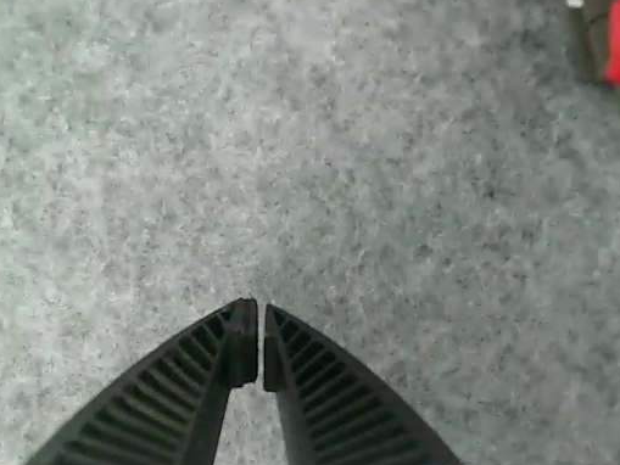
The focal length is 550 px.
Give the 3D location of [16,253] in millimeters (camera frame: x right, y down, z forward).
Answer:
(-79, 6, 147)

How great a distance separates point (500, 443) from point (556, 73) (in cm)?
8.8

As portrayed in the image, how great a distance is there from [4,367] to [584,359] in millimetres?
145

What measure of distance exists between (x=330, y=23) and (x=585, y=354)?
10.0cm

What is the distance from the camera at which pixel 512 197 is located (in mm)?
131

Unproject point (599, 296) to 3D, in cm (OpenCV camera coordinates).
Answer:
(6.6, 1.5, 12.7)

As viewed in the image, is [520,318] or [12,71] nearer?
[520,318]

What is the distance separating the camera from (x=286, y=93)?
0.140 m

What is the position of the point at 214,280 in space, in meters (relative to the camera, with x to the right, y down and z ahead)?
(-0.024, 0.012, 0.139)

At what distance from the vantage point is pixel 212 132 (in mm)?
142

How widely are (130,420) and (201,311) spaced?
51mm

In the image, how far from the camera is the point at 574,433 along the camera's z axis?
0.127 meters

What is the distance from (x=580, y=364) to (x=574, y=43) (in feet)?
0.246

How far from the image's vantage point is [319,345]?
0.114 metres

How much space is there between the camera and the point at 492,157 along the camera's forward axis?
0.434 feet

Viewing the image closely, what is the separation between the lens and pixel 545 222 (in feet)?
0.426

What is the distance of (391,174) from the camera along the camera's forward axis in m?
0.135

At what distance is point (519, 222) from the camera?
0.131m

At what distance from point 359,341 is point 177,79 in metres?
0.082
